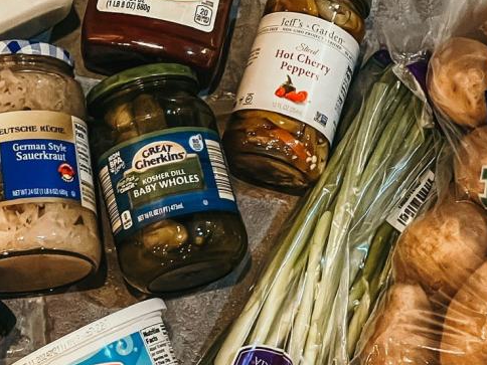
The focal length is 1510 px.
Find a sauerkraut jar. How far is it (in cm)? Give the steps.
Position in the image: (18, 168)
Edges: (3, 40), (33, 290)
Span in pixels = √((33 − 3)² + (290 − 40)²) = 252 px
True span ≈ 14.9 cm
Depth = focal length × true span ÷ span in pixels = 1510 × 14.9 ÷ 252 = 89.3 cm
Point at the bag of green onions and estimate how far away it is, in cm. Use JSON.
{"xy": [313, 315], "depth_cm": 91.1}
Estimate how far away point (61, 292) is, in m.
0.956
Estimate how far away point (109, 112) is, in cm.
92.6
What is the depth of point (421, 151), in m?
0.932
